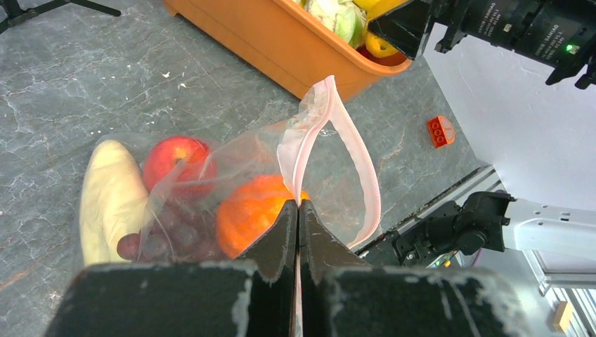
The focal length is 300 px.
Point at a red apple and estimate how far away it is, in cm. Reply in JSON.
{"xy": [178, 149], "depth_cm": 32.2}
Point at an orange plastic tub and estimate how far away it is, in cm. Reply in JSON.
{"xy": [266, 29], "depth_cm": 38.8}
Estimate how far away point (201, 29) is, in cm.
44.3
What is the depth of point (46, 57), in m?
0.357
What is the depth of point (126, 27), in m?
0.412
